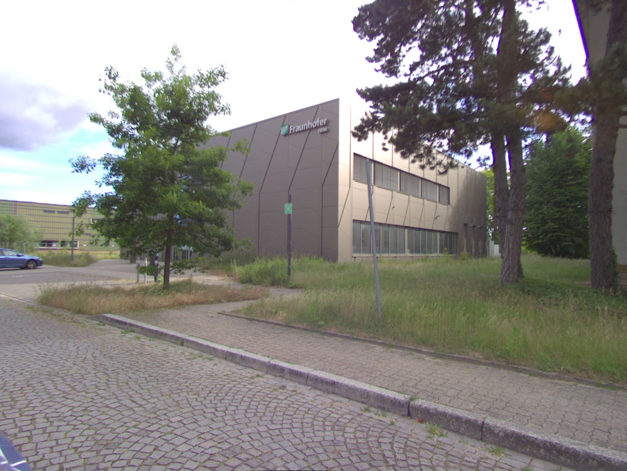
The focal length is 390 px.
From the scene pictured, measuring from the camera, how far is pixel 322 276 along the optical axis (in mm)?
16162

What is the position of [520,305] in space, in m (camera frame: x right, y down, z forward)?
(4.39, 1.44, 8.50)

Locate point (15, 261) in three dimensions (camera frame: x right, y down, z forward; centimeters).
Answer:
(-1987, 172, 2521)

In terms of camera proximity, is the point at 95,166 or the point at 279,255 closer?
the point at 95,166

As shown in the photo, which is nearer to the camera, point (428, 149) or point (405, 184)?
point (428, 149)

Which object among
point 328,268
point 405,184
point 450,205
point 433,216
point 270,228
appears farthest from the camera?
point 450,205

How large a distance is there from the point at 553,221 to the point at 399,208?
83.3 feet

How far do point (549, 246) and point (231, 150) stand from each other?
4306 centimetres

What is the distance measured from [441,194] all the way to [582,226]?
65.1 feet

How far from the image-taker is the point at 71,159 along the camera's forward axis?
984 centimetres

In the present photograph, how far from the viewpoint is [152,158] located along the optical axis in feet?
31.9

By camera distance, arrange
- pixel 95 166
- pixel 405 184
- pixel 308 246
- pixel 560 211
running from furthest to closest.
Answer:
pixel 560 211 > pixel 405 184 > pixel 308 246 > pixel 95 166

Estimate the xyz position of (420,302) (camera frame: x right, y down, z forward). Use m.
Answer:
(2.19, 1.33, 8.15)

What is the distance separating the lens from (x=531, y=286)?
37.1 feet

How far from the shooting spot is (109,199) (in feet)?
33.6

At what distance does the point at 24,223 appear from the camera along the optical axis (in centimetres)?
6625

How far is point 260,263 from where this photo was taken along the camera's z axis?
19810 millimetres

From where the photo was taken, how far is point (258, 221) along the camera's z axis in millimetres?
26775

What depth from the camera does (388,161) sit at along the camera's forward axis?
27636 mm

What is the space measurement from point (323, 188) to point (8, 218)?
66308 mm

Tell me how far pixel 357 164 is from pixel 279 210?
5.75 m

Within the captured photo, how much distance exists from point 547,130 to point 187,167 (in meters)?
9.57
